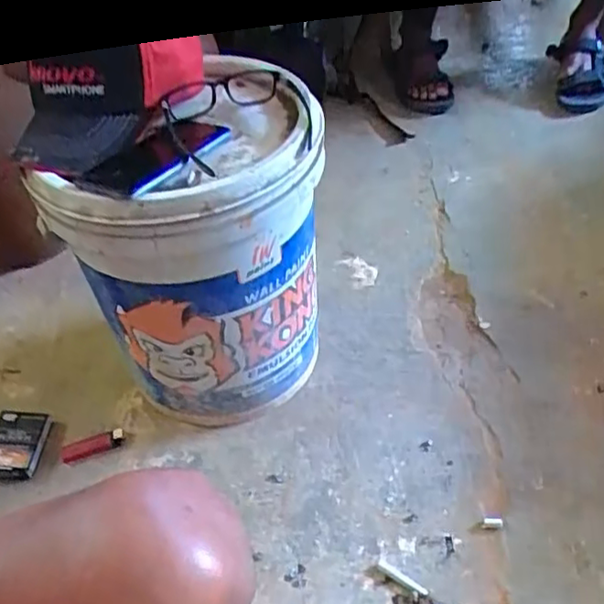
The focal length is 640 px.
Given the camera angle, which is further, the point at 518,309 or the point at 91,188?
the point at 518,309

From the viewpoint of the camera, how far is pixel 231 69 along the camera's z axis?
33.51 inches

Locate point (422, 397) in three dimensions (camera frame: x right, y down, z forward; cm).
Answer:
(15.7, 12.5, 83.8)

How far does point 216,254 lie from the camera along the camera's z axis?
25.18 inches

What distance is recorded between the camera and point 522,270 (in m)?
0.923

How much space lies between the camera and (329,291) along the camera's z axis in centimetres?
101.8

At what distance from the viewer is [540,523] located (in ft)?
2.338

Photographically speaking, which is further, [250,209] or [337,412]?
[337,412]

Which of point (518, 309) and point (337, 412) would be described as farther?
point (518, 309)

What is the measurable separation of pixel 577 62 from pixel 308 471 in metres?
0.876

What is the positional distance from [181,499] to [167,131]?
0.466 m

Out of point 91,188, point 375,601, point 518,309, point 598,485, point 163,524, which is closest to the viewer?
point 163,524

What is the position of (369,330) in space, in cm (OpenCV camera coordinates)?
(9.8, 4.2, 93.7)

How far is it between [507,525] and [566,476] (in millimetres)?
97

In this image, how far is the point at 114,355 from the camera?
929 millimetres

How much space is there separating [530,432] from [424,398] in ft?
0.443

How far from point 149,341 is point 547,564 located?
49.7 centimetres

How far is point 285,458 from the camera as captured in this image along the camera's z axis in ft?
2.624

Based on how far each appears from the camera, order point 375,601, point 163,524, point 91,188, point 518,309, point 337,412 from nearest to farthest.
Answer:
1. point 163,524
2. point 91,188
3. point 375,601
4. point 337,412
5. point 518,309

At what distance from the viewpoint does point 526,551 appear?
0.695m

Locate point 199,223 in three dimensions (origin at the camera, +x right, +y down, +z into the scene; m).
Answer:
(-0.097, -0.074, 0.606)

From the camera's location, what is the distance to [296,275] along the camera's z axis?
2.432 feet

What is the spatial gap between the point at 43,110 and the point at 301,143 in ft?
0.946
